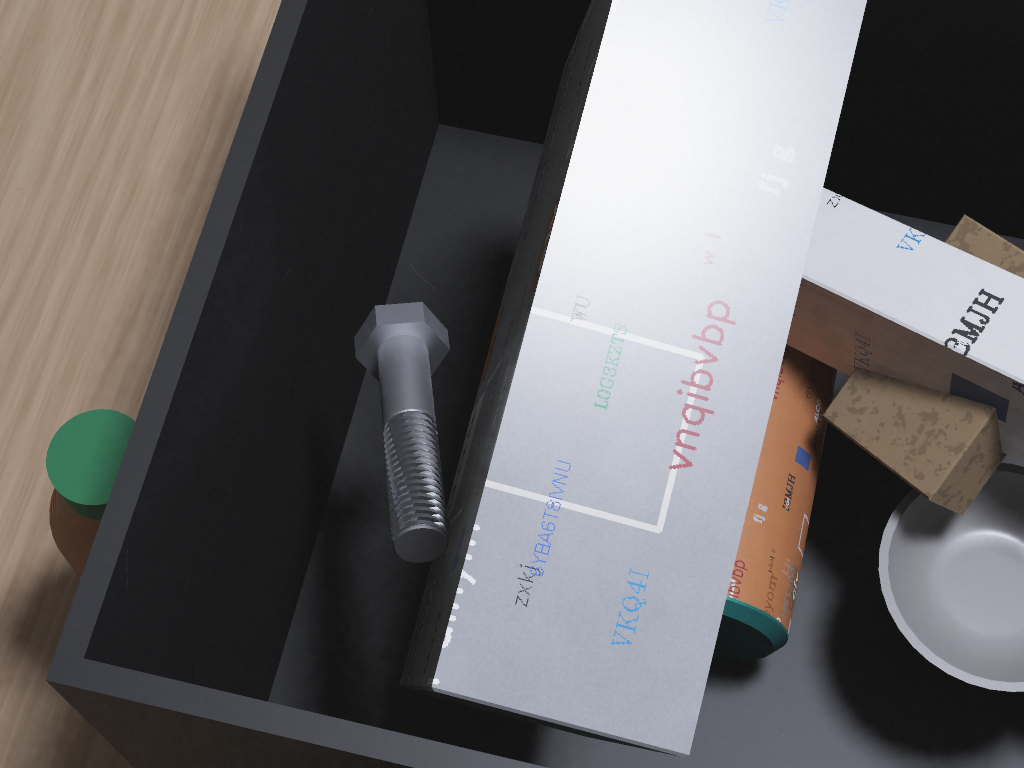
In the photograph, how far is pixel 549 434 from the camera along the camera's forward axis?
417 millimetres

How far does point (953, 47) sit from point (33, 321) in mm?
358

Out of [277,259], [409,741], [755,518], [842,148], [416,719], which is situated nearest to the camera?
[409,741]

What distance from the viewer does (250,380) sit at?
1.698 ft

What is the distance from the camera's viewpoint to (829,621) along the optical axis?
644 mm

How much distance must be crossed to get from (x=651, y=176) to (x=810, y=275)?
5.99 inches

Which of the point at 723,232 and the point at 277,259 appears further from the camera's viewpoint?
the point at 277,259

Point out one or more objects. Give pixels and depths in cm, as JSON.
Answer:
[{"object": "bolt", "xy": [409, 422], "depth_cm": 51.9}]

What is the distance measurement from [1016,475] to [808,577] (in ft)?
0.299

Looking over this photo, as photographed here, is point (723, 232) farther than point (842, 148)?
No

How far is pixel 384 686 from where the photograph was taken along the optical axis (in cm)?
63.7

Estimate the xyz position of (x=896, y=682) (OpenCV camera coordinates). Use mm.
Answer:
(135, 105, 634)

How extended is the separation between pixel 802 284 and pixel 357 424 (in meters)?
0.189

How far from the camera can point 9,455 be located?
67.7 cm

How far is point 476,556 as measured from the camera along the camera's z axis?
0.410 metres

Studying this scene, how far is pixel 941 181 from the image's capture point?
2.231 ft

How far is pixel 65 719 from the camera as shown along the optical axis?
637 mm

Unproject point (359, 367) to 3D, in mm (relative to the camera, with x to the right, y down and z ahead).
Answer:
(-57, -6, 672)
